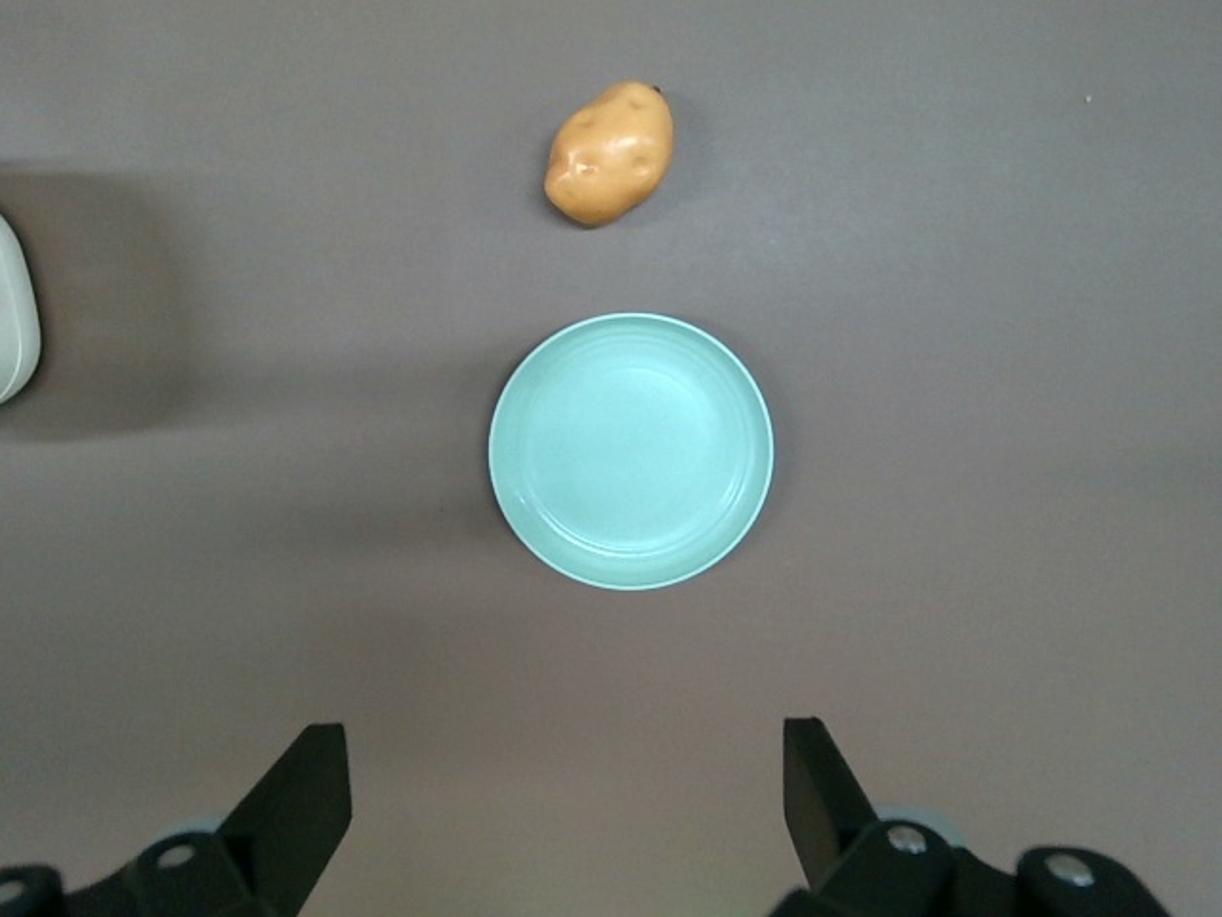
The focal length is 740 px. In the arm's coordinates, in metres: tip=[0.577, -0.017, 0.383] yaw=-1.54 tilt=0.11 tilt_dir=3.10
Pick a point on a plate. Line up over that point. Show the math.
Plate: pixel (631, 440)
Going straight down, the gripper lands at: (611, 411)
Gap right in the image ≈ 0.013 m
Gap up in the image ≈ -0.021 m
Image right, in the arm's axes = (cos(yaw), sin(yaw)) = (cos(-1.54), sin(-1.54)) = (0.031, -1.000)
Image up, in the arm's axes = (-sin(yaw), cos(yaw)) = (1.000, 0.031)
Move = gap right × image right + gap up × image up = 0.013 × (0.031, -1.000) + (-0.021) × (1.000, 0.031) = (-0.021, -0.014) m
Goal = tip + move = (0.577, -0.017) + (-0.021, -0.014) = (0.556, -0.031) m
Length of the move = √((-0.021)² + (-0.014)²) = 0.025 m
Lined up before moving (within 0.02 m)? 0.025 ≥ 0.02, so no
